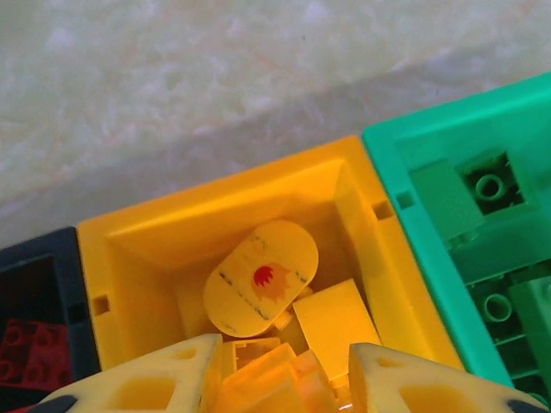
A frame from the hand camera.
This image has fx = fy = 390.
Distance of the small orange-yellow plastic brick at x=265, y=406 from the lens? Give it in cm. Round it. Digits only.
8
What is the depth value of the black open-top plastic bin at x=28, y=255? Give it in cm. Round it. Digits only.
15
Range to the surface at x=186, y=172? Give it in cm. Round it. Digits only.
25
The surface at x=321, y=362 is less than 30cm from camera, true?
yes
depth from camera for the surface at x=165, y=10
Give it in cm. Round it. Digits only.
29
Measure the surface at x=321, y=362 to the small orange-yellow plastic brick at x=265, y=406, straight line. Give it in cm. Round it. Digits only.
11
